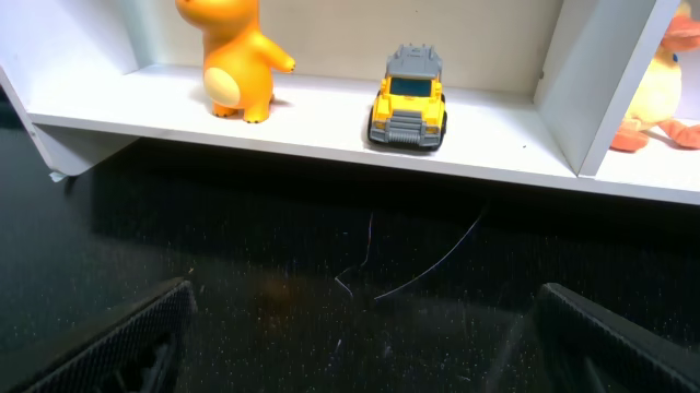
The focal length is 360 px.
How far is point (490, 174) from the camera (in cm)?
27.8
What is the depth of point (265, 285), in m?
0.30
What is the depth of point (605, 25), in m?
0.26
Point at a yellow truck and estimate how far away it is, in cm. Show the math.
Pixel: (410, 98)
Edges: (379, 91), (444, 99)
Apparent span = √((444 − 379)² + (99 − 91)²) = 65 px
Real span ≈ 5.2 cm
Depth = focal length × real span ÷ apparent span = 360 × 5.2 ÷ 65 = 28.8 cm
